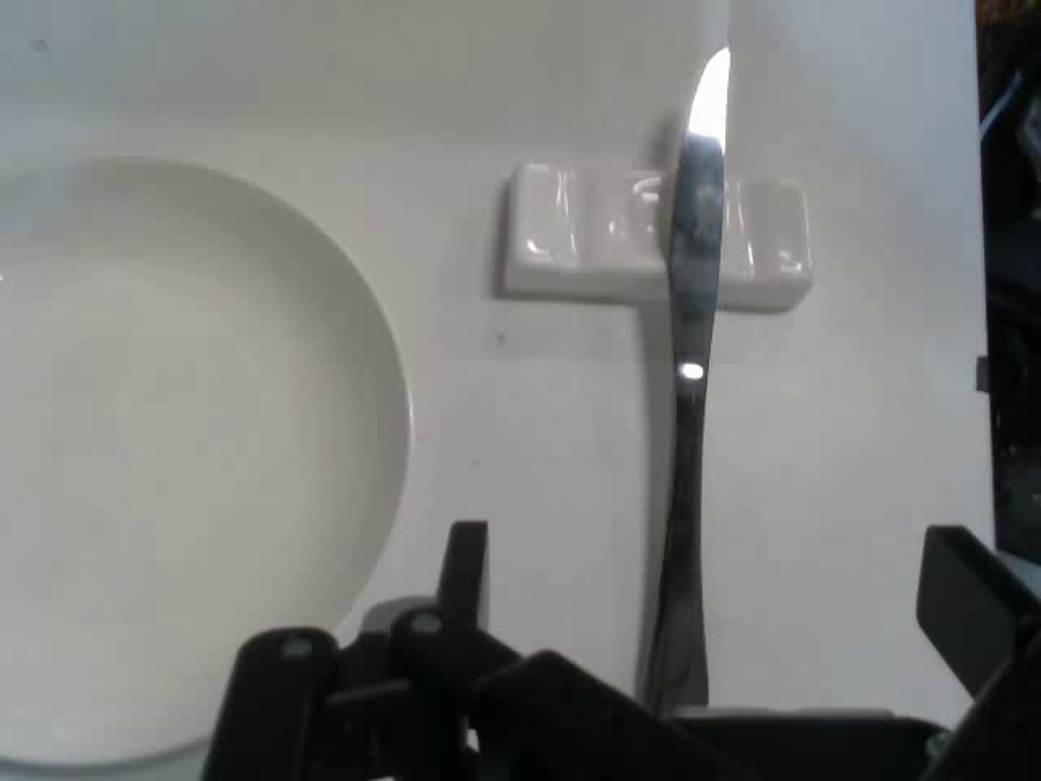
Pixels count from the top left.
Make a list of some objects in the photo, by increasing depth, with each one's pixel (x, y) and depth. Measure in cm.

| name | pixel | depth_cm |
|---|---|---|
| silver table knife | [677, 659] | 31.2 |
| white plate | [205, 407] | 32.5 |

